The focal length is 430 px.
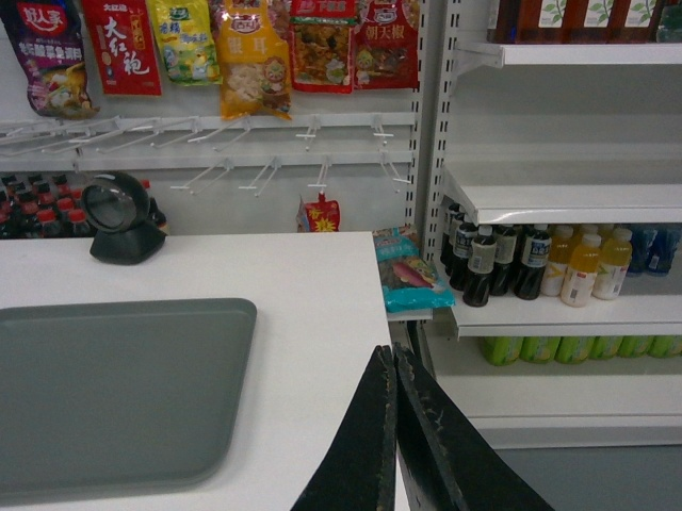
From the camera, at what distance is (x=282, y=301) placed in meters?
0.566

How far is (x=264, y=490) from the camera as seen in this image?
0.337 meters

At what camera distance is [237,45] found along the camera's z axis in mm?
937

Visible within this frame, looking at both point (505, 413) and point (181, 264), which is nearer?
point (181, 264)

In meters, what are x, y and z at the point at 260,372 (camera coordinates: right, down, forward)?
(-0.092, 0.115, 0.452)

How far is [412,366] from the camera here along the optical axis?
9.0cm

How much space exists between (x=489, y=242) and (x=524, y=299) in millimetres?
203

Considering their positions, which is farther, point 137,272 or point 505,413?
point 505,413

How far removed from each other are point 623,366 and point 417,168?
0.821m

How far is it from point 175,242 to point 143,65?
51.0 centimetres

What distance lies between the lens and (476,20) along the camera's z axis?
98.9 centimetres

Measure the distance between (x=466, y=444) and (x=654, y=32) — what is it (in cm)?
108.8

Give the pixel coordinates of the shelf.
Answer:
(564, 197)

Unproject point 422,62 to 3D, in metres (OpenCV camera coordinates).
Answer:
(0.178, -0.483, 1.021)

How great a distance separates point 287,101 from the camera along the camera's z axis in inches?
39.34

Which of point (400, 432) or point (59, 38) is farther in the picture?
point (59, 38)

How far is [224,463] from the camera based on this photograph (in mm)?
357

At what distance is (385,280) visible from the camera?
1002mm
